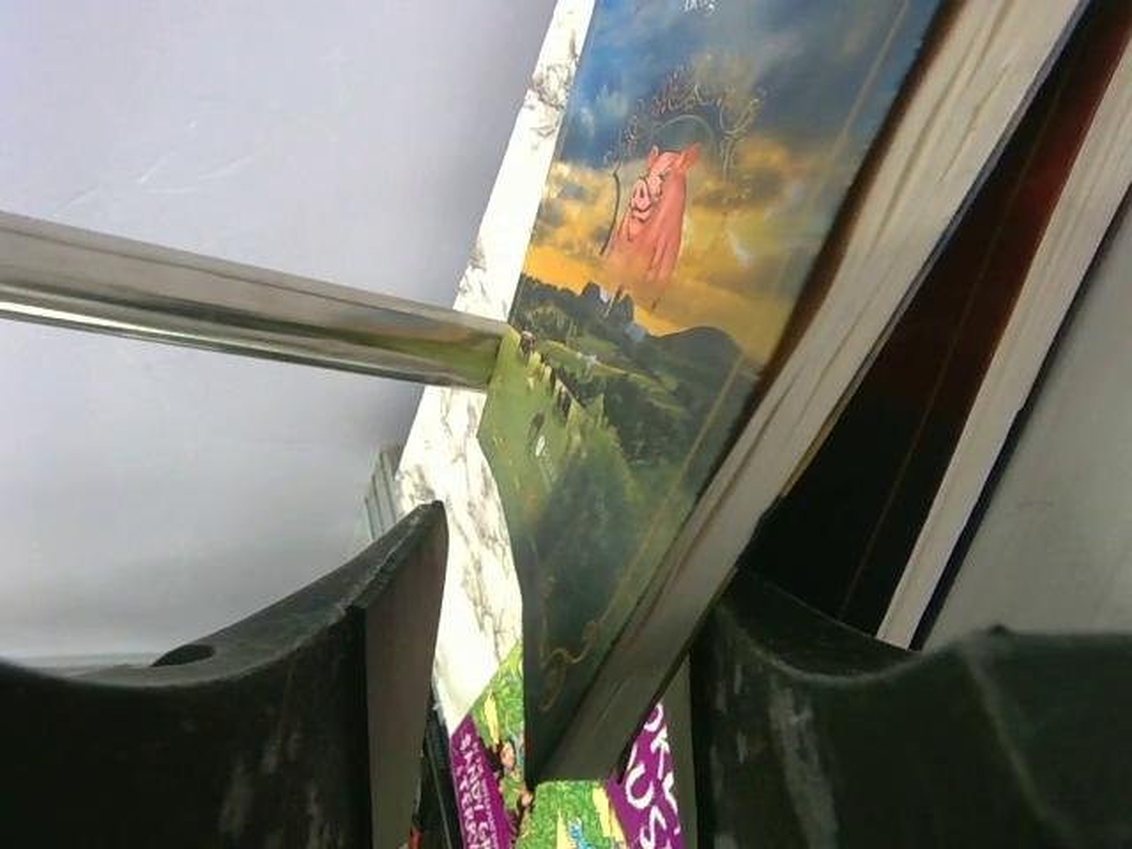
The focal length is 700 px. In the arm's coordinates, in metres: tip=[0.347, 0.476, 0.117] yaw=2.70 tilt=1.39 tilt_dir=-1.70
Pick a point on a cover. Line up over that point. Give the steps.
Cover: at (720, 124)
Where the gripper would land: (544, 520)
Offset right in the image: about 0.067 m
Offset up in the image: about 0.050 m
Image right, in the arm's axes = (cos(yaw), sin(yaw)) = (cos(2.70), sin(2.70)) = (-0.904, 0.427)
Image up, in the arm's axes = (-sin(yaw), cos(yaw)) = (-0.427, -0.904)
Move = offset right * image right + offset up * image up = 0.067 * (-0.904, 0.427) + 0.050 * (-0.427, -0.904) = (-0.082, -0.017) m
Target = tip + move = (0.347, 0.476) + (-0.082, -0.017) = (0.265, 0.459) m
Length of the move = sqrt((-0.082)^2 + (-0.017)^2) = 0.084 m
Already lined up (within 0.02 m)? 0.084 >= 0.02, so no
